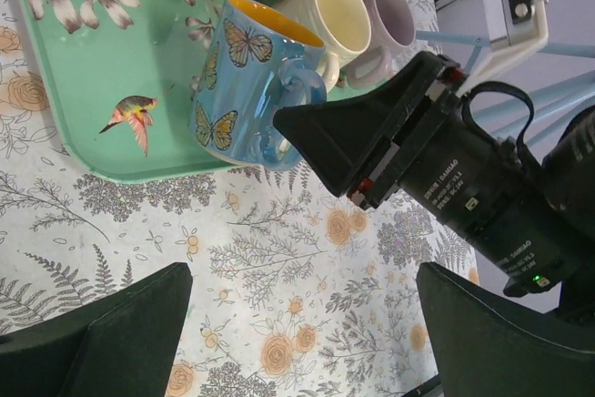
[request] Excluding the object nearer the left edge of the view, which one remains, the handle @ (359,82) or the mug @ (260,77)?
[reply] the handle
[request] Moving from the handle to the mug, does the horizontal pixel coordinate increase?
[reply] no
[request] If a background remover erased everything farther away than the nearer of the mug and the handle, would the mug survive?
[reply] yes
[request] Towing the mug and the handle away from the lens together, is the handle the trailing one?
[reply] no
